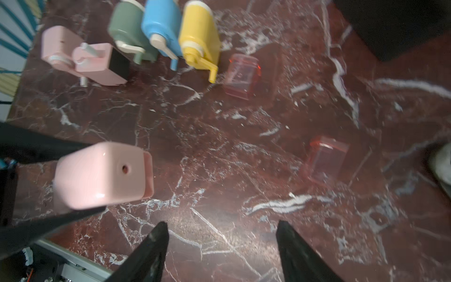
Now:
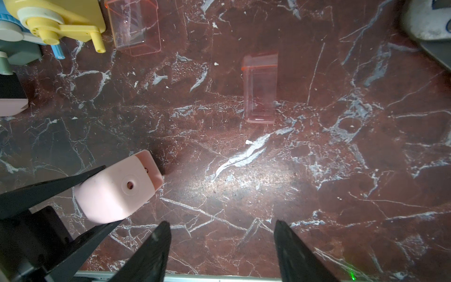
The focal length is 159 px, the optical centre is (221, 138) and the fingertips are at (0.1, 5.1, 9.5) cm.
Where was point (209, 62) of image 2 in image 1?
[282, 124]
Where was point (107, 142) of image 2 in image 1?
[169, 140]
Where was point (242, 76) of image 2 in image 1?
[305, 145]
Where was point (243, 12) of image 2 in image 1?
[319, 105]
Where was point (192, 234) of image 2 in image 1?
[203, 257]
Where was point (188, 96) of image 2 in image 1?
[255, 138]
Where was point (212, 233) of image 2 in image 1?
[225, 265]
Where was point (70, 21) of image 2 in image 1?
[205, 57]
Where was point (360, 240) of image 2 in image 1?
out of view
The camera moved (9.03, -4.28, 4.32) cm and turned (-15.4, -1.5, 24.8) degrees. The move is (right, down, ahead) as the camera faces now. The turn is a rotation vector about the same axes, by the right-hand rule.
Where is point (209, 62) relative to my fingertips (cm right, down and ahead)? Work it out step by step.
Match in image 1: (282, 124)
Lens distortion: small
Without the rotation = (282, 124) rotated by (15.4, 1.5, -24.8) degrees = (270, 51)
Parallax in x = 270 - 209 = 61 px
Pixels from centre = 270 - 221 = 49 px
Depth = (focal length * move right - pixels from centre * move ahead) / parallax = (159 * 9.03 - 49 * 4.32) / 61 = (1435.77 - 211.68) / 61 = 1224.09 / 61 = 20.1 cm
Right of the camera ≈ -1.6 cm
Down from the camera ≈ -9.0 cm
From the fingertips = (right, down, depth) - fingertips = (-1.6, -9.0, 20.1) - (0.1, 5.1, 9.5) = (-1.7, -14.1, 10.6) cm
Between the fingers? no
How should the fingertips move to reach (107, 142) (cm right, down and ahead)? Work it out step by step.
Match in image 1: (169, 140)
Lens distortion: small
Without the rotation = (169, 140) rotated by (15.4, 1.5, -24.8) degrees = (169, 119)
Parallax in x = 169 - 107 = 62 px
Pixels from centre = 169 - 221 = -52 px
Depth = (focal length * move right - pixels from centre * move ahead) / parallax = (159 * 9.03 - (-52) * 4.32) / 62 = (1435.77 - (-224.64)) / 62 = 1660.41 / 62 = 26.8 cm
Right of the camera ≈ -19.4 cm
Down from the camera ≈ 0.5 cm
From the fingertips = (right, down, depth) - fingertips = (-19.4, 0.5, 26.8) - (0.1, 5.1, 9.5) = (-19.5, -4.6, 17.3) cm
Between the fingers? no
